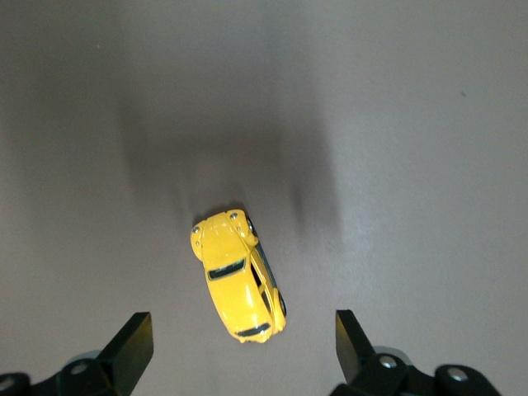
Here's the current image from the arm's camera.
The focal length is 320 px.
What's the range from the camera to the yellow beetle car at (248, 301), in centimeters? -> 22.1
